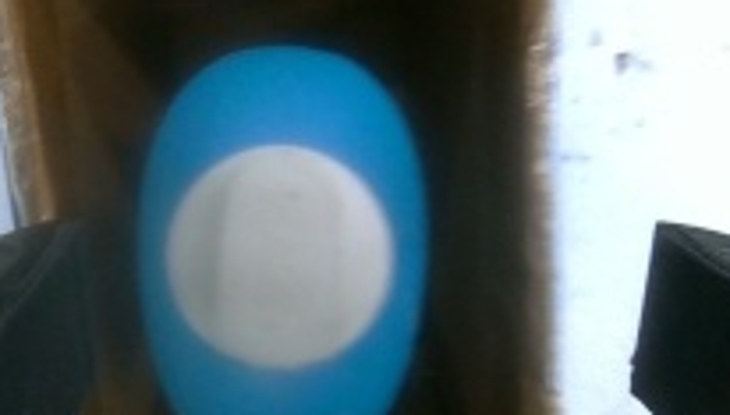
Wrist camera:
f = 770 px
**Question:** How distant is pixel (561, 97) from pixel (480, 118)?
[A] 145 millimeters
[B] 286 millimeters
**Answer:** [A]

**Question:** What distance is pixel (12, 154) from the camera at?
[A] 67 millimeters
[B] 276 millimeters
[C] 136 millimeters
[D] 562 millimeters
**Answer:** [C]

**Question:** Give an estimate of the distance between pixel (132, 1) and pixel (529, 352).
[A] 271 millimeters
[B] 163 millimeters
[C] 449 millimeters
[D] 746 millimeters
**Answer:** [B]

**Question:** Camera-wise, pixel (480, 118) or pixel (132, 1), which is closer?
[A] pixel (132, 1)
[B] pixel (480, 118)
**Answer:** [B]

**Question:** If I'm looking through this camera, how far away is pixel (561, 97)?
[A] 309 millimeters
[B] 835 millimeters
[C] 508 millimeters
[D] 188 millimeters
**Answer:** [A]

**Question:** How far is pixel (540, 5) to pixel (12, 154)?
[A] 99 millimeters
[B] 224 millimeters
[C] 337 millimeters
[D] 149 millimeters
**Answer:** [A]

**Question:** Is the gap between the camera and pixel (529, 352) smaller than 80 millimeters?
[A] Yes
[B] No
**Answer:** [B]

